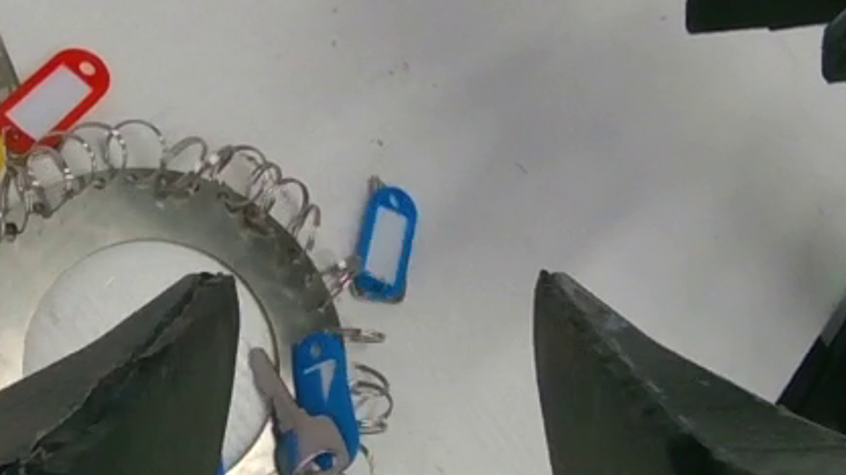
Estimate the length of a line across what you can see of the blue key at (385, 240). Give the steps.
True size ~ 4.5 cm
Edges: (377, 298), (394, 188)
Size in pixels = sqrt((394 - 377)**2 + (298 - 188)**2) = 111 px
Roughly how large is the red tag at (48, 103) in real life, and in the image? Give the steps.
True size ~ 4.6 cm
Edges: (6, 146), (96, 55)
Size in pixels = sqrt((96 - 6)**2 + (146 - 55)**2) = 128 px
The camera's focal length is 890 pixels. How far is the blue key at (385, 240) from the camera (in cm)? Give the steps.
Distance from the camera = focal length * true size / size in pixels = 890 * 4.5 / 111 = 36.1 cm
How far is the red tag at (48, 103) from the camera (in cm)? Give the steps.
Distance from the camera = focal length * true size / size in pixels = 890 * 4.6 / 128 = 32.0 cm
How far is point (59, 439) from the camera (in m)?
0.08
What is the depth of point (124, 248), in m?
0.30
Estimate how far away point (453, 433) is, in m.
0.34
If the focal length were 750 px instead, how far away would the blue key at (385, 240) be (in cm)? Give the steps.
Distance from the camera = focal length * true size / size in pixels = 750 * 4.5 / 111 = 30.4 cm
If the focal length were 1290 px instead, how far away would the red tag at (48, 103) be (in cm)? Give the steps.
Distance from the camera = focal length * true size / size in pixels = 1290 * 4.6 / 128 = 46.4 cm
